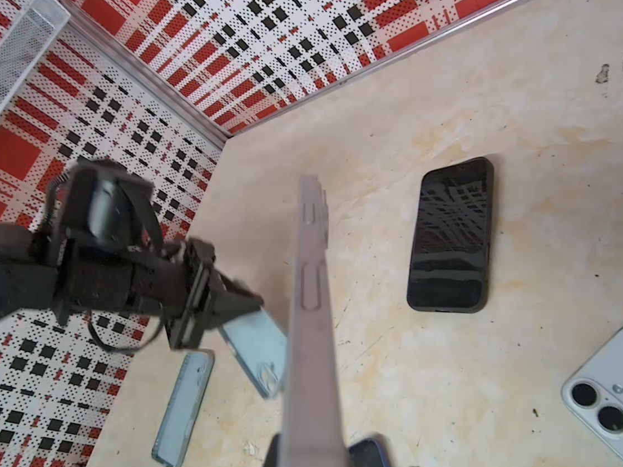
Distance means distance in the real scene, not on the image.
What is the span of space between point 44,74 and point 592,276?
898mm

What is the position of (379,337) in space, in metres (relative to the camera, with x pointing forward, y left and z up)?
(0.382, -0.068, -0.100)

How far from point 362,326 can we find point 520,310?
153 mm

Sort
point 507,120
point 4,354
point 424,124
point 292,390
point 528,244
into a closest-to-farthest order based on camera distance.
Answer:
1. point 292,390
2. point 528,244
3. point 507,120
4. point 424,124
5. point 4,354

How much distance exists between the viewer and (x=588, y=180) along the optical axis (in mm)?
323

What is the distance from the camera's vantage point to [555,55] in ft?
1.33

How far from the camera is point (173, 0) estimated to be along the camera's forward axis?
0.67 meters

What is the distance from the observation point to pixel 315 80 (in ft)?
2.49

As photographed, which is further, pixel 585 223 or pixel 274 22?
pixel 274 22

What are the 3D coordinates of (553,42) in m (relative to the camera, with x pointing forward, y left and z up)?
(0.414, -0.256, 0.190)

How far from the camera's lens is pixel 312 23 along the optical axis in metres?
0.65

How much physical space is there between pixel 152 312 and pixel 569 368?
13.77 inches

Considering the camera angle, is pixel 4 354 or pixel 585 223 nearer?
pixel 585 223

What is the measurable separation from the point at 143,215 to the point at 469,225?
30.2 centimetres

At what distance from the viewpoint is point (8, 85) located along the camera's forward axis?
2.077ft

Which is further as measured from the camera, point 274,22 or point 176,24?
point 176,24

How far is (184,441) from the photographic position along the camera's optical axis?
49.6 centimetres

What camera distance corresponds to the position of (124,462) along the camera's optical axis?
577 millimetres

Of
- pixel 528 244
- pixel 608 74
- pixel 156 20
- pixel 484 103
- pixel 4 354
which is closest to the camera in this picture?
pixel 528 244

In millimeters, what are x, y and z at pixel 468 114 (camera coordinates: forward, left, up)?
(444, -181, 128)

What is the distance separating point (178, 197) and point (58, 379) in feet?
1.41

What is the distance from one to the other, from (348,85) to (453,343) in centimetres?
46.4

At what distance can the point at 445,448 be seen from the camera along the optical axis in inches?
11.67
